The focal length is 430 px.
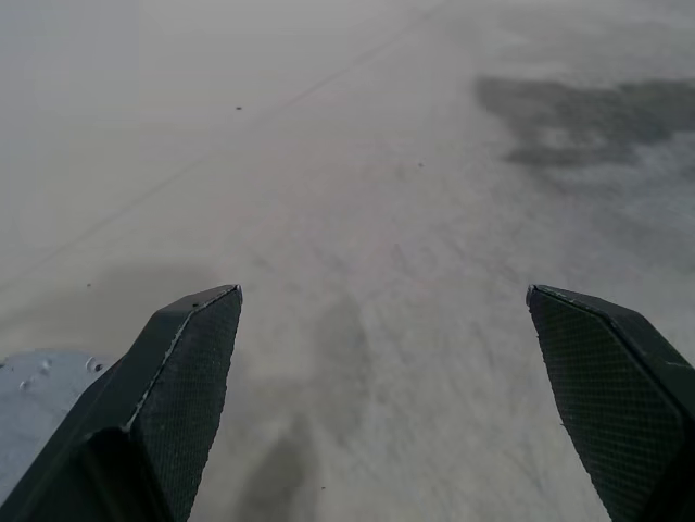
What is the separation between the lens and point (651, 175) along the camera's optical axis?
10.82 inches

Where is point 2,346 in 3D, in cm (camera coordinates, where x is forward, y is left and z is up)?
(19.6, 16.0, -3.7)

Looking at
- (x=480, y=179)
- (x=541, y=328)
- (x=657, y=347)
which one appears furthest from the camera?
(x=480, y=179)

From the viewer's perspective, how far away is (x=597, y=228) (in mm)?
245

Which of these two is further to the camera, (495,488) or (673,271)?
(673,271)

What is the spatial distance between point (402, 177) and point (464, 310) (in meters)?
0.105

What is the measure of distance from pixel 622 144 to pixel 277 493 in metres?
0.311

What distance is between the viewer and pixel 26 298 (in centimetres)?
21.1

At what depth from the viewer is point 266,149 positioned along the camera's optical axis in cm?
29.3

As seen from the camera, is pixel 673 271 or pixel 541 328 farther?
pixel 673 271

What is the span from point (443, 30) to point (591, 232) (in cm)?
26.3

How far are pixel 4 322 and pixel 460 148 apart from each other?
0.283 m

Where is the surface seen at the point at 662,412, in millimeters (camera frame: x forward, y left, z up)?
(60, -45, -21)

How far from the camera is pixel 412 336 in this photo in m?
0.201

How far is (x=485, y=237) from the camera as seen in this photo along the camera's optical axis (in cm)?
24.3

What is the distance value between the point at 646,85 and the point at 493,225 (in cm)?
22.5

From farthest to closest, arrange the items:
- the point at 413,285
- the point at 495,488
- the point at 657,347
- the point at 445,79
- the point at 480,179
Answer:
the point at 445,79
the point at 480,179
the point at 413,285
the point at 495,488
the point at 657,347

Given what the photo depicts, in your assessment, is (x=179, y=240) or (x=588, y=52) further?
(x=588, y=52)

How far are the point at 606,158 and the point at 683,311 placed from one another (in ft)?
0.401

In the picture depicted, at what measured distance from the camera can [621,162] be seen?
28.3 cm

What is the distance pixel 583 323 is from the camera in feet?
0.264

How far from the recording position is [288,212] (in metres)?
0.254

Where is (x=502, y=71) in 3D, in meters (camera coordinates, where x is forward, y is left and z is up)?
(0.356, -0.132, 0.165)
